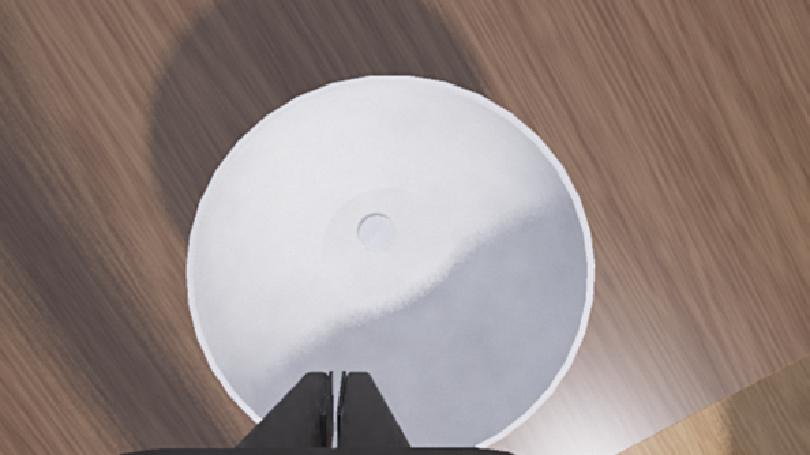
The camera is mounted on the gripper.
Along the approach direction, how far must the gripper still advance to reach the bowl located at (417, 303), in metres? Answer in JSON.
Answer:
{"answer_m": 0.211}
What forward distance along the gripper's axis separates the fingertips from pixel (704, 175), in metres? Answer in JSON.
Answer:
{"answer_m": 0.216}
How far forward must the end effector still travel before its fingertips draw even with pixel (651, 184), in metres? Answer in JSON.
Answer:
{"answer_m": 0.216}
Give the two-axis move, ignoring depth, that centers the gripper on pixel (651, 184). I need it in metres. Answer in JSON. Count right and down as positive.
Answer:
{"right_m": 0.171, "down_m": -0.029}
Relative to my fingertips, how far to the side is the bowl, in metres? Answer in JSON. Use signs: + is right.
Answer:
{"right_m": 0.034}
left/right distance from the fingertips to pixel (704, 175)
I need it in metres. Answer in JSON. Positive means right.
Answer:
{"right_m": 0.202}
